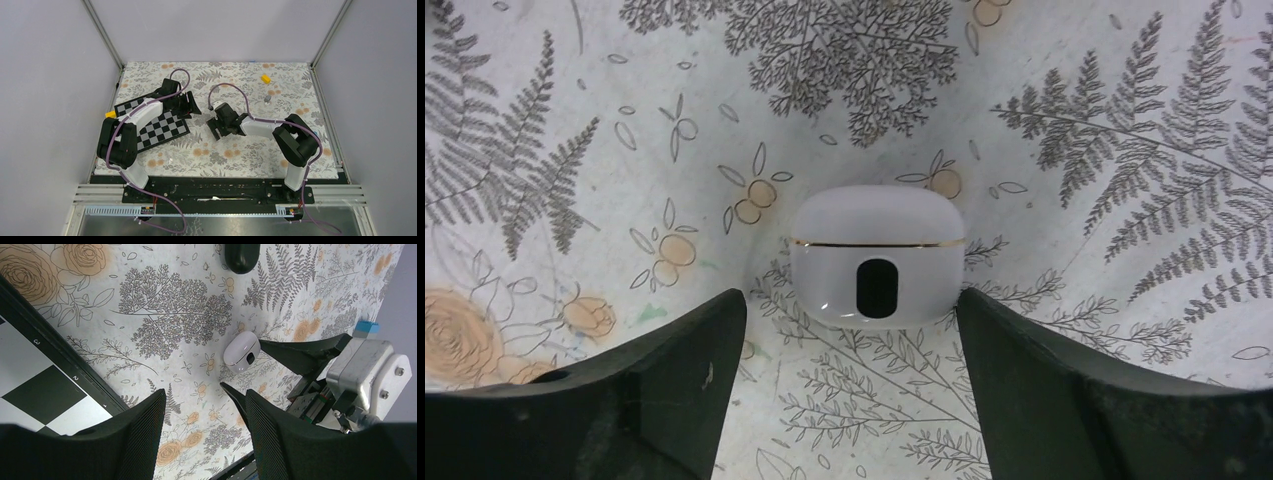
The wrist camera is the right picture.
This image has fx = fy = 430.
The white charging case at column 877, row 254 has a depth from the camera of 5 in.
